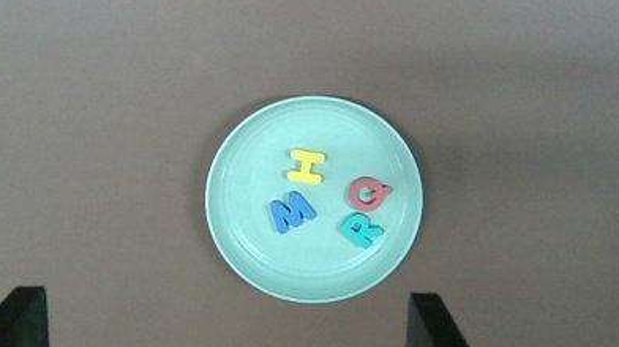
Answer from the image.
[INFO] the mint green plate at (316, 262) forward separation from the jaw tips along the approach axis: 41.6 cm.
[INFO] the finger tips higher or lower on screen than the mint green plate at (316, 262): Lower.
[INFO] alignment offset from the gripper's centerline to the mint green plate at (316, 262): 5.7 cm to the right and 14.0 cm down.
